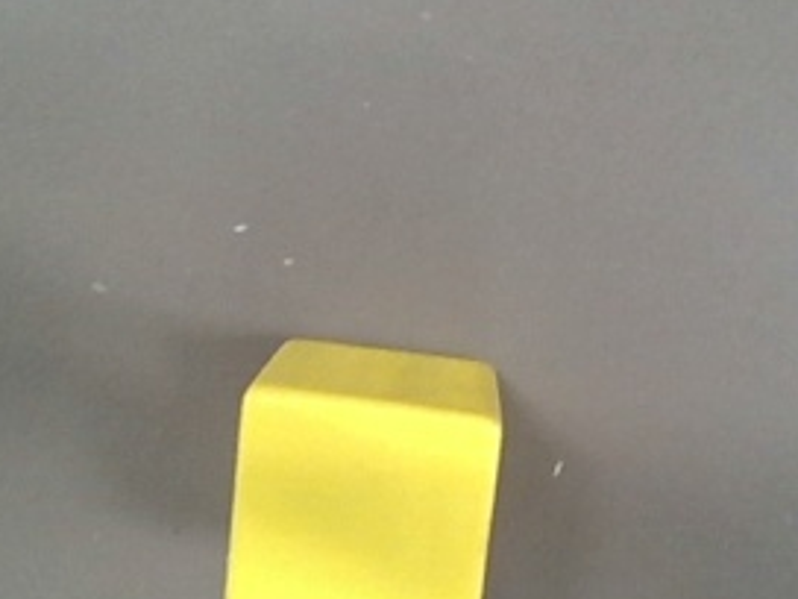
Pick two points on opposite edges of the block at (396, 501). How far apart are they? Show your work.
Physical size ≈ 4.8 cm
Endpoints: (236, 483), (493, 513)
Size in pixels = √((493 - 236)² + (513 - 483)²) = 259 px
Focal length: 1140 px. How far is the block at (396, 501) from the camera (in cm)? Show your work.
Distance from the camera = focal length × physical size / size in pixels = 1140 × 4.8 / 259 = 21.1 cm
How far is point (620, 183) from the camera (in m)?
0.253
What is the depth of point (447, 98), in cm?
25.0
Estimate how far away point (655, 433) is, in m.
0.261
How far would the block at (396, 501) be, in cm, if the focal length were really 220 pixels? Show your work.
Distance from the camera = focal length × physical size / size in pixels = 220 × 4.8 / 259 = 4.1 cm
